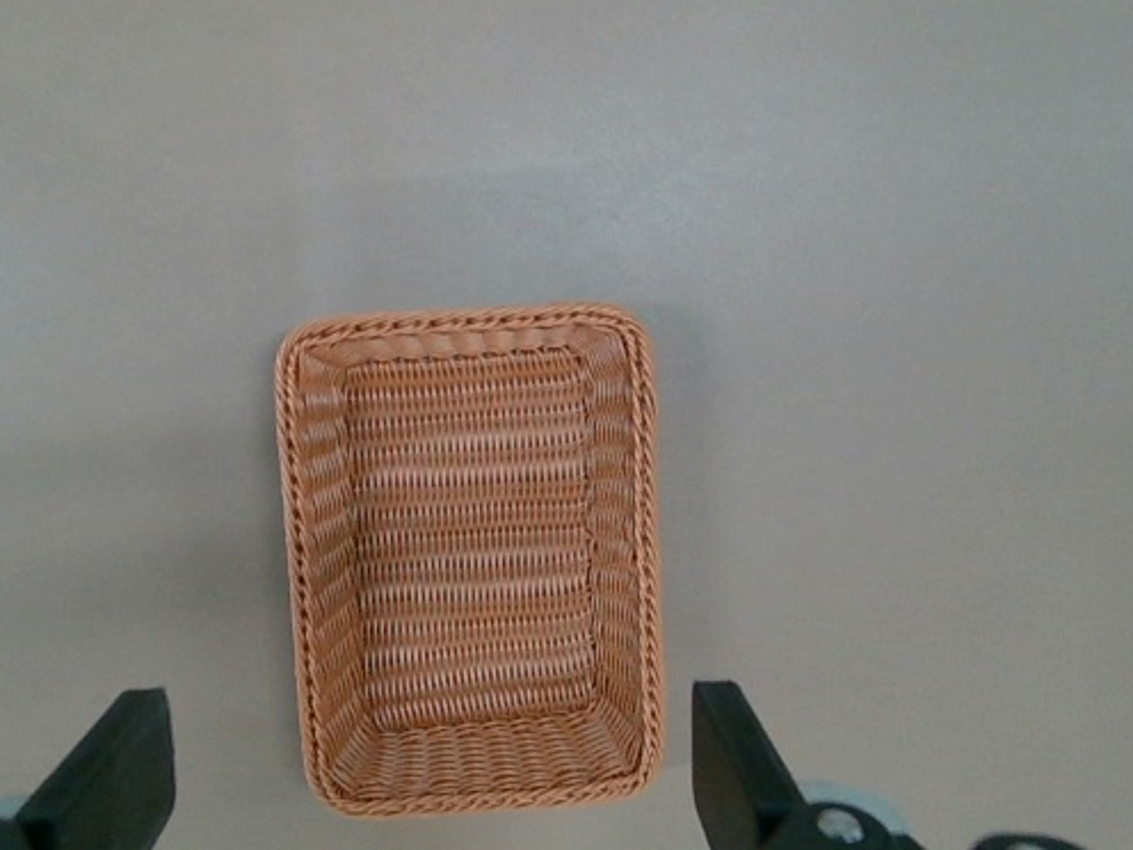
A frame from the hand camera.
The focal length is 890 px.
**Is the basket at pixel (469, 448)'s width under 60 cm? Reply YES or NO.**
YES

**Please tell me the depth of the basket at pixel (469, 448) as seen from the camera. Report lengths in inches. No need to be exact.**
It's 25 in away.

